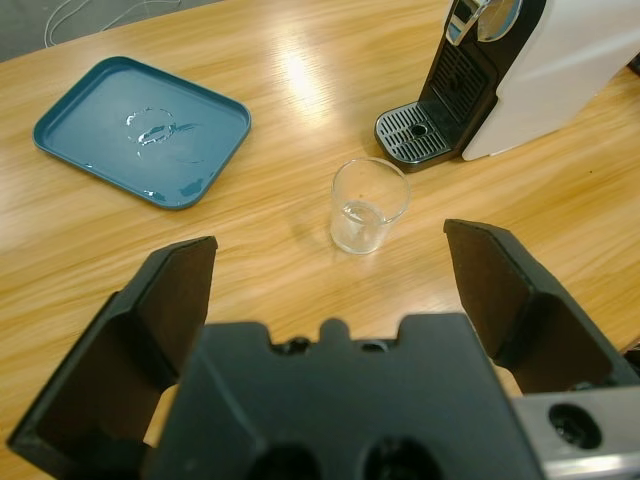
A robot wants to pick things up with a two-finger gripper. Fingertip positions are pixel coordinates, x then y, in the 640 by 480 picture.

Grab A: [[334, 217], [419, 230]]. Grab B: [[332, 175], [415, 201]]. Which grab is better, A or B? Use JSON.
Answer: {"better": "B", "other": "finger_hits_object"}

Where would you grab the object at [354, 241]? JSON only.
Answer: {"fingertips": [[326, 188], [410, 217]]}

